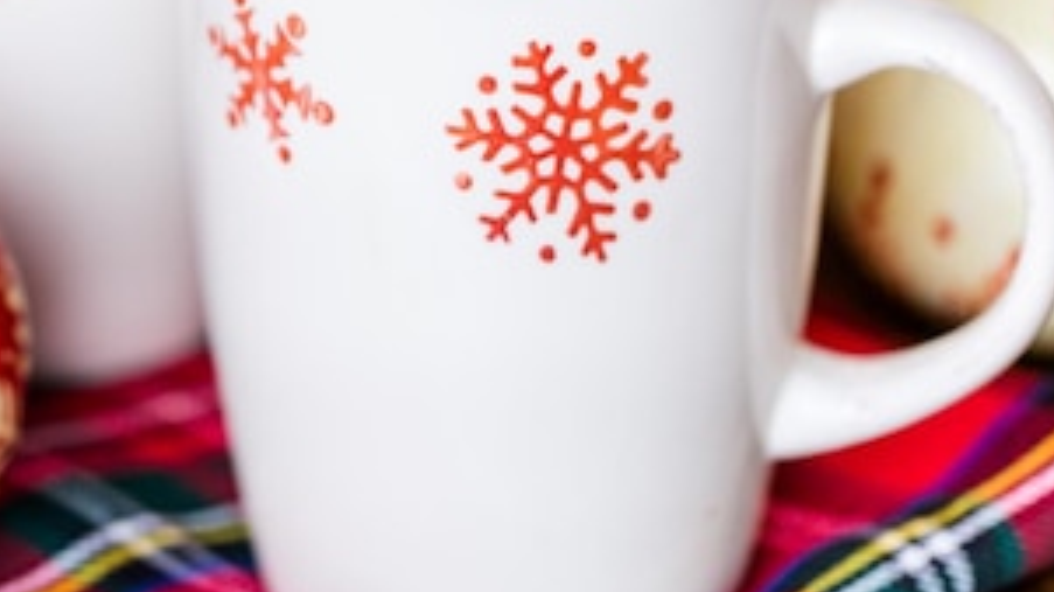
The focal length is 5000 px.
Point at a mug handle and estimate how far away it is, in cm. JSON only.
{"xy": [1045, 239], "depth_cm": 61.6}
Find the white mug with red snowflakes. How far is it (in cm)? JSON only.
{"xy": [544, 190], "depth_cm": 60.1}
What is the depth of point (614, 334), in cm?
61.2
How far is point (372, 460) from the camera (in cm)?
62.8
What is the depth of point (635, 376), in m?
0.62
